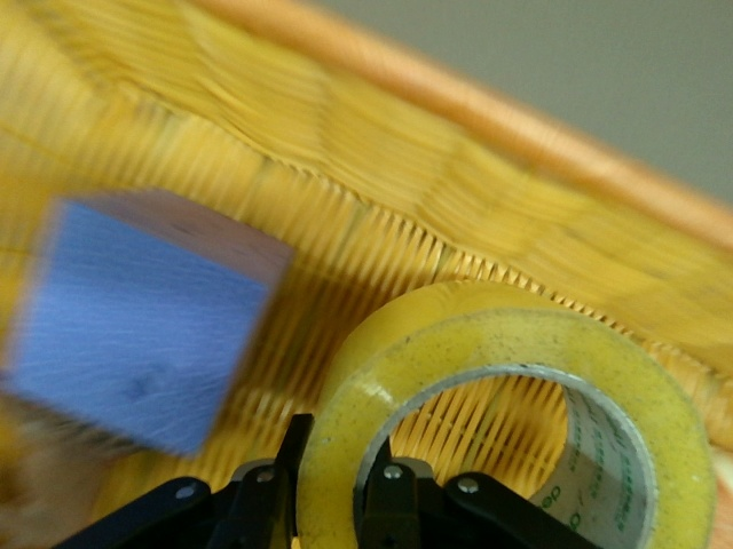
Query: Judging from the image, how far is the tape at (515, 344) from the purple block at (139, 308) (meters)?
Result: 0.10
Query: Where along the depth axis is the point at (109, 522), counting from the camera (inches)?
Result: 4
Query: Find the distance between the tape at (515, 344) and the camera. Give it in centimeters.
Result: 11
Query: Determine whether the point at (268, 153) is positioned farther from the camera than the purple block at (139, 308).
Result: Yes
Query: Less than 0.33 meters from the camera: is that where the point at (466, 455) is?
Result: Yes
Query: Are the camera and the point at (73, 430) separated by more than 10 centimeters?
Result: Yes
